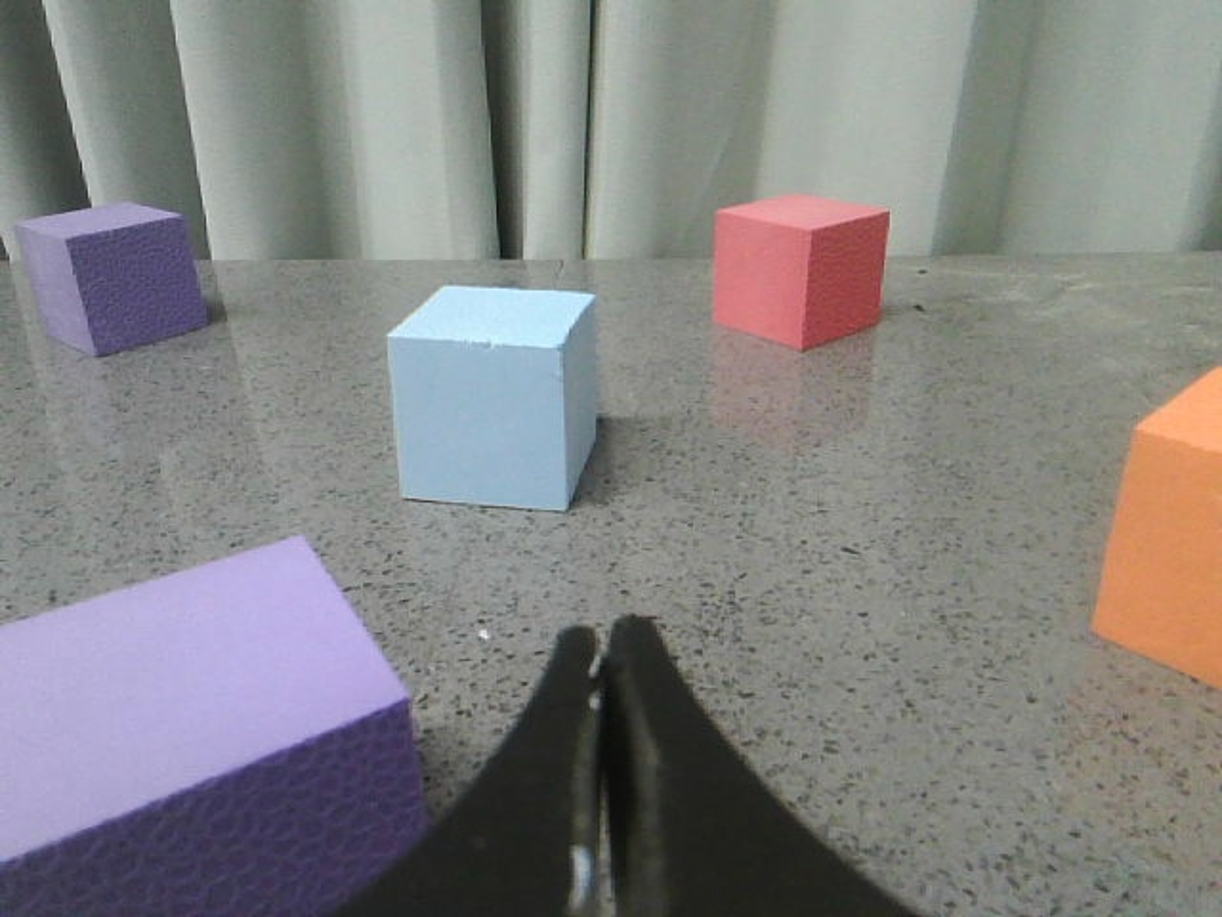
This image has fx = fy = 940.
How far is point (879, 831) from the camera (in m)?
0.200
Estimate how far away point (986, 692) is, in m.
0.238
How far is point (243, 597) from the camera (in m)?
0.176
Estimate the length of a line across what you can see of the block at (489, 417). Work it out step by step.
Physical span ≈ 8.0 cm
Edge pixels: (486, 502), (496, 288)
Span in the image = √((496 − 486)² + (502 − 288)²) = 214 px
